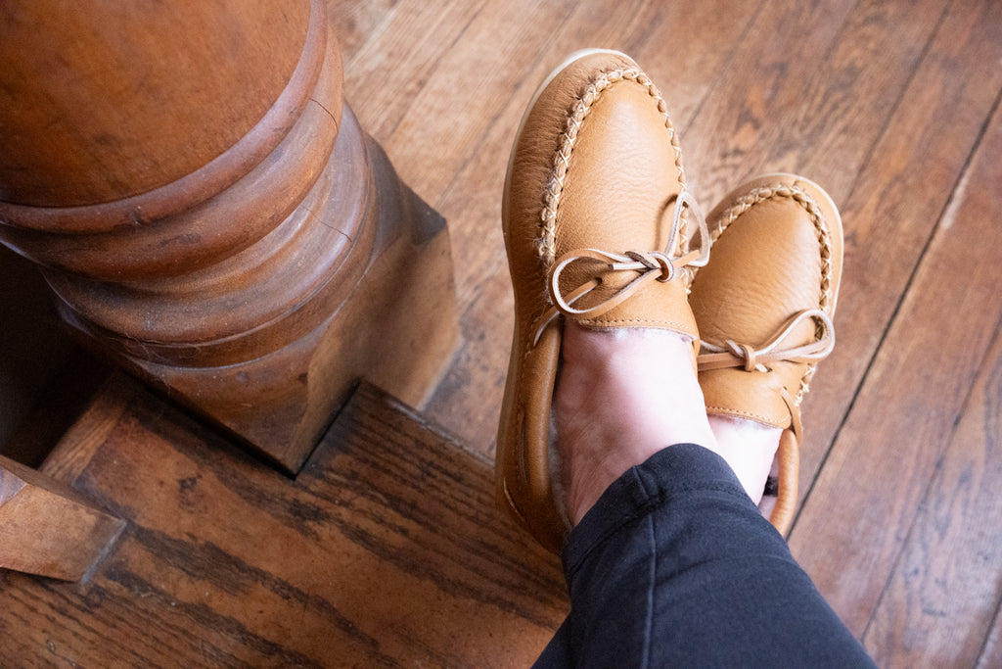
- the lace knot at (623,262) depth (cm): 47
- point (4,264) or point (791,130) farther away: point (791,130)
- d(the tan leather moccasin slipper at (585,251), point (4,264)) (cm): 30
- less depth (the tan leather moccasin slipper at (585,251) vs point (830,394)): tan leather moccasin slipper at (585,251)
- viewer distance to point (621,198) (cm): 50
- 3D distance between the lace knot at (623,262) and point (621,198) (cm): 5
